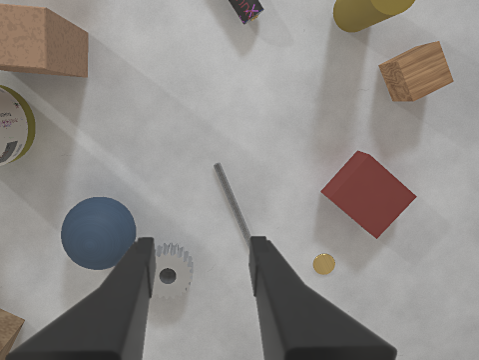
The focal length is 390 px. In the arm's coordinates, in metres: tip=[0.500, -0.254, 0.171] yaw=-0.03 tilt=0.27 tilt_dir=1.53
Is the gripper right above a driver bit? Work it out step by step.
Driver bit: at (233, 202)
Where the gripper would land: (200, 162)
Error right in the picture: about 0.027 m
Error up in the picture: about -0.033 m
Picture right, in the arm's axes = (cos(yaw), sin(yaw)) = (cos(-0.03), sin(-0.03)) = (1.000, -0.030)
Picture up, in the arm's axes = (-sin(yaw), cos(yaw)) = (0.030, 1.000)
Move = error right * picture right + error up * picture up = 0.027 * (1.000, -0.030) + (-0.033) * (0.030, 1.000) = (0.026, -0.034) m
Target = tip + move = (0.500, -0.254) + (0.026, -0.034) = (0.526, -0.288) m
Length of the move = sqrt(0.026^2 + (-0.034)^2) = 0.043 m
Lined up (within 0.02 m)? 0.043 >= 0.02, so no
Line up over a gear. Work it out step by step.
Gear: at (169, 279)
Where the gripper would land: (200, 162)
Error right in the picture: about -0.028 m
Error up in the picture: about -0.098 m
Picture right, in the arm's axes = (cos(yaw), sin(yaw)) = (cos(-0.03), sin(-0.03)) = (1.000, -0.030)
Picture up, in the arm's axes = (-sin(yaw), cos(yaw)) = (0.030, 1.000)
Move = error right * picture right + error up * picture up = -0.028 * (1.000, -0.030) + (-0.098) * (0.030, 1.000) = (-0.031, -0.097) m
Target = tip + move = (0.500, -0.254) + (-0.031, -0.097) = (0.469, -0.351) m
Length of the move = sqrt((-0.031)^2 + (-0.097)^2) = 0.102 m
Lined up already (within 0.02 m)? 0.102 >= 0.02, so no
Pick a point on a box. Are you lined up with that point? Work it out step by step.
Box: at (10, 38)
Where the gripper would land: (200, 162)
Error right in the picture: about -0.108 m
Error up in the picture: about 0.086 m
Picture right, in the arm's axes = (cos(yaw), sin(yaw)) = (cos(-0.03), sin(-0.03)) = (1.000, -0.030)
Picture up, in the arm's axes = (-sin(yaw), cos(yaw)) = (0.030, 1.000)
Move = error right * picture right + error up * picture up = -0.108 * (1.000, -0.030) + 0.086 * (0.030, 1.000) = (-0.105, 0.089) m
Target = tip + move = (0.500, -0.254) + (-0.105, 0.089) = (0.395, -0.165) m
Length of the move = sqrt((-0.105)^2 + 0.089^2) = 0.138 m
Lined up (within 0.02 m)? 0.138 >= 0.02, so no
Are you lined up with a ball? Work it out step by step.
Ball: at (98, 232)
Where the gripper would land: (200, 162)
Error right in the picture: about -0.074 m
Error up in the picture: about -0.041 m
Picture right, in the arm's axes = (cos(yaw), sin(yaw)) = (cos(-0.03), sin(-0.03)) = (1.000, -0.030)
Picture up, in the arm's axes = (-sin(yaw), cos(yaw)) = (0.030, 1.000)
Move = error right * picture right + error up * picture up = -0.074 * (1.000, -0.030) + (-0.041) * (0.030, 1.000) = (-0.075, -0.039) m
Target = tip + move = (0.500, -0.254) + (-0.075, -0.039) = (0.425, -0.293) m
Length of the move = sqrt((-0.075)^2 + (-0.039)^2) = 0.085 m
Lined up (within 0.02 m)? 0.085 >= 0.02, so no
